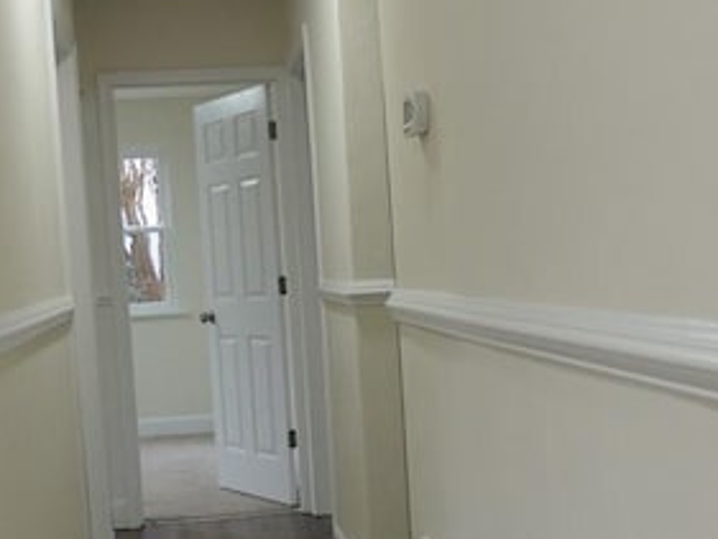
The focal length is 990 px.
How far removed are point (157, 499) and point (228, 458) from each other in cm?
42

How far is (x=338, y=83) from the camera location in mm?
3222

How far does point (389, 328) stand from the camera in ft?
10.5

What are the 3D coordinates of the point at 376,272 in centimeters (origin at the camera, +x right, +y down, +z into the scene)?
(5, 1, 315)

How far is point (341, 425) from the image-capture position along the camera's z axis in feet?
11.7

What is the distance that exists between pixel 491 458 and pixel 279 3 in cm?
320

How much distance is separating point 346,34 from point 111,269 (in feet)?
5.72

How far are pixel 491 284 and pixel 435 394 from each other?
0.47 meters

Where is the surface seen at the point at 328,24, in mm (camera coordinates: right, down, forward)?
(-105, -810, 3333)

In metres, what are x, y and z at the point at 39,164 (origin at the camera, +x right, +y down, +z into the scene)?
(-0.89, -0.29, 2.74)

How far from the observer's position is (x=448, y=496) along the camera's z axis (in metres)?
2.00

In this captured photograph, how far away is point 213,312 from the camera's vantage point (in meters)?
5.07

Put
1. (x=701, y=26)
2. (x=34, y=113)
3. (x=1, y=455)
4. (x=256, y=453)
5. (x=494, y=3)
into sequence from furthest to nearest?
1. (x=256, y=453)
2. (x=34, y=113)
3. (x=1, y=455)
4. (x=494, y=3)
5. (x=701, y=26)

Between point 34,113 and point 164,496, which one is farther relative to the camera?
point 164,496

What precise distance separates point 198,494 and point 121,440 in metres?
0.83

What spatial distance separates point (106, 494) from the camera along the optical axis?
3819mm

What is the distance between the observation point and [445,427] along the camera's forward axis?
200 cm

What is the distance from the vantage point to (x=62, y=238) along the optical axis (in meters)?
3.15

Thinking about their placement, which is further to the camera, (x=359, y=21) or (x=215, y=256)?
(x=215, y=256)

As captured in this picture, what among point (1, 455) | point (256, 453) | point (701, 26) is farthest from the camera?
point (256, 453)

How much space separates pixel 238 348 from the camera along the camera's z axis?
4888 millimetres

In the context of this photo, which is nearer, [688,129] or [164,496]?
[688,129]

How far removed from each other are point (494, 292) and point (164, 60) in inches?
122
